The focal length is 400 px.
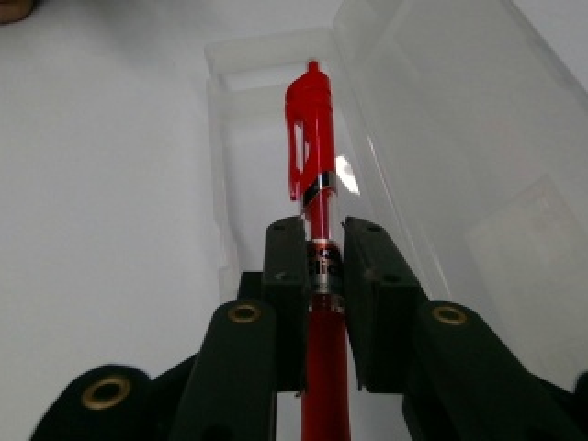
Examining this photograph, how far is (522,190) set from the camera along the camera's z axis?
0.386ft

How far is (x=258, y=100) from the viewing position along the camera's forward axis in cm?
22.2

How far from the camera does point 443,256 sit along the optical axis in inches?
6.32

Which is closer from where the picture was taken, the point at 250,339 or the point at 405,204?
the point at 250,339

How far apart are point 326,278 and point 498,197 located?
6.7 centimetres

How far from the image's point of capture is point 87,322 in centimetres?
16.1

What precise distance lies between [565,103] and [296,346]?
9.5 centimetres

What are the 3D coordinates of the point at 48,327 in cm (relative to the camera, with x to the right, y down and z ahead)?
(-10.1, 4.4, 16.0)

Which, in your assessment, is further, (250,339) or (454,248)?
(454,248)

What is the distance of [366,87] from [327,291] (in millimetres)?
159

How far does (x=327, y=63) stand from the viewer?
9.27 inches

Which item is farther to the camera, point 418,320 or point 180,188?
point 180,188

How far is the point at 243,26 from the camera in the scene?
0.852 feet

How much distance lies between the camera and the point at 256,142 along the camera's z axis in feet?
0.679

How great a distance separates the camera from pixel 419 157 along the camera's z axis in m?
0.176

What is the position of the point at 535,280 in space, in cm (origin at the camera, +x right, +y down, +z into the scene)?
(6.6, 1.6, 11.0)

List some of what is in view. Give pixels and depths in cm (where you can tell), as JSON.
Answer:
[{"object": "red pen", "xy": [311, 157], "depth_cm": 13.1}, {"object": "case", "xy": [454, 173]}]
